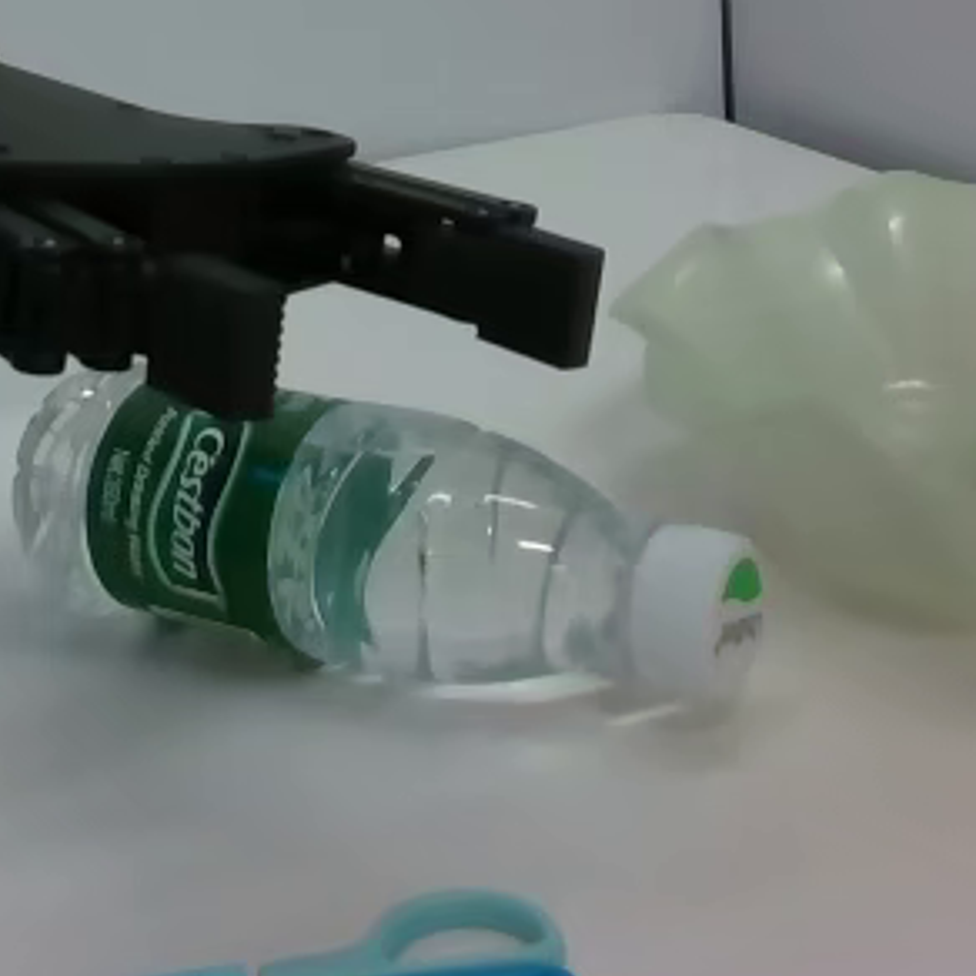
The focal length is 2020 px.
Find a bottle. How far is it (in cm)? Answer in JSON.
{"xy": [402, 543], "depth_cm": 43.4}
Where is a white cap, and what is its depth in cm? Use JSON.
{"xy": [696, 576], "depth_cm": 40.9}
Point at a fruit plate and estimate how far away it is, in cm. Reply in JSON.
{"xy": [950, 392], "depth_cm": 56.5}
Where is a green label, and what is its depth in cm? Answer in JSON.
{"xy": [185, 482], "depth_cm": 46.3}
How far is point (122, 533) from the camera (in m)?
0.474
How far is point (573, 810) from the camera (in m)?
0.408
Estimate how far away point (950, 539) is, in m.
0.434
